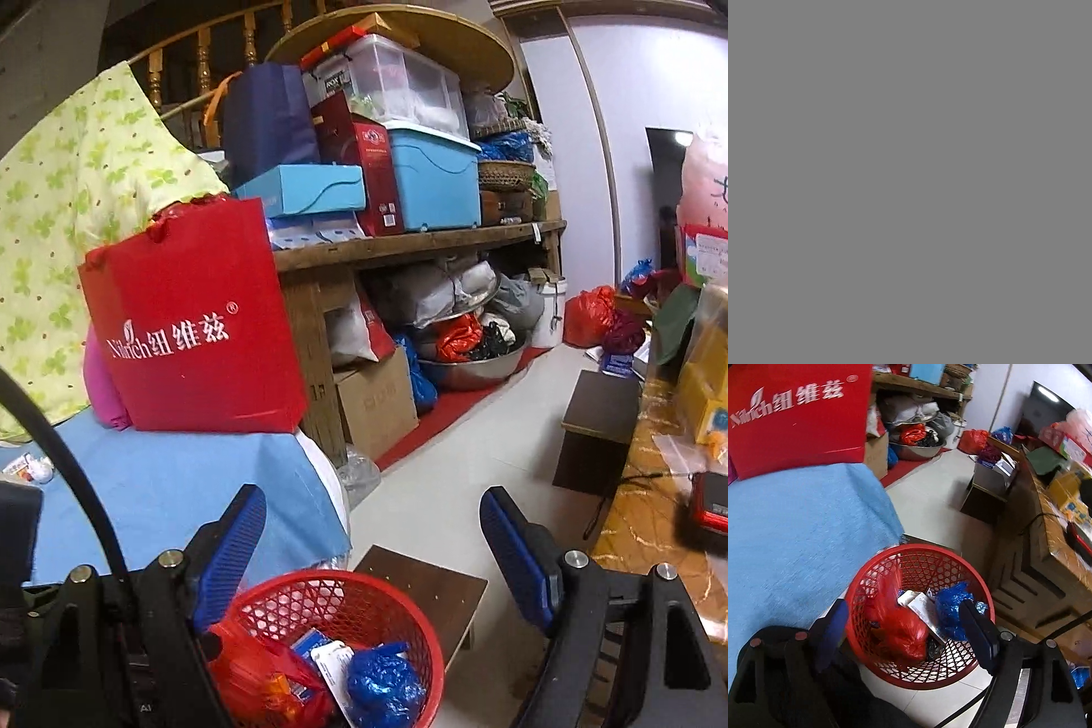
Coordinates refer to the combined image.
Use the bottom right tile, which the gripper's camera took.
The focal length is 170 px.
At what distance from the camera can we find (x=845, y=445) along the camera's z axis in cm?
29.0

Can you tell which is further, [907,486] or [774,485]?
[907,486]

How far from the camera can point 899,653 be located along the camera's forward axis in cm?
25.6

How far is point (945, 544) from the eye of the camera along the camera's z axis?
80.3 cm

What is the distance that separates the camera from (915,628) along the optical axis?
0.266m

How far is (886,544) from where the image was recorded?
31.0 centimetres

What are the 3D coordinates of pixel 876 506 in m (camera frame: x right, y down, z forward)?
(-0.061, -0.074, 0.310)

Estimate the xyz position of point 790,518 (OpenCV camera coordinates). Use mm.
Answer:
(-185, -46, 219)

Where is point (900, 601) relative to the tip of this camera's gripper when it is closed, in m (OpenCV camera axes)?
(-0.011, 0.062, 0.183)

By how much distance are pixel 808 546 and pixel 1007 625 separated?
2.021 ft

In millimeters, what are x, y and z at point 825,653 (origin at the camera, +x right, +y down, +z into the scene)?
(-42, 53, 66)

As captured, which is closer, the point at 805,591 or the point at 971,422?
the point at 805,591

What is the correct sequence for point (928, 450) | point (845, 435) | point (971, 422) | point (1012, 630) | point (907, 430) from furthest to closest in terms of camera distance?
point (971, 422) > point (928, 450) > point (907, 430) > point (1012, 630) > point (845, 435)

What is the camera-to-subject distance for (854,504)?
26.6 centimetres

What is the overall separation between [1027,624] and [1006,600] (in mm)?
145

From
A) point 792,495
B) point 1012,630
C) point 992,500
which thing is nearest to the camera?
point 792,495

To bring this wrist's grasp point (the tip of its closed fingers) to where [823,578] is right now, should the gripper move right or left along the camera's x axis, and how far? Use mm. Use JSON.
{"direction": "left", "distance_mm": 111}

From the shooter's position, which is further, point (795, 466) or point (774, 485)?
point (795, 466)

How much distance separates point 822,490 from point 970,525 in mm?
805

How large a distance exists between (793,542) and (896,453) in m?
1.156

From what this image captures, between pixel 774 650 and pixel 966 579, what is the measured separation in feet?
1.009

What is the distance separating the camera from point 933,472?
1208mm

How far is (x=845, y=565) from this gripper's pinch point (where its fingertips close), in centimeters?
14.4

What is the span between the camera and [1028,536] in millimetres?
355

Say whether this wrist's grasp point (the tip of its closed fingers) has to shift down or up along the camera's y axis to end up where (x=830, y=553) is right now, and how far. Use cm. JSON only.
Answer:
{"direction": "up", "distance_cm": 3.3}

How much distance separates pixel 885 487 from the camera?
99.5cm

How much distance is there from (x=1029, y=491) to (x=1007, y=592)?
1.117 ft
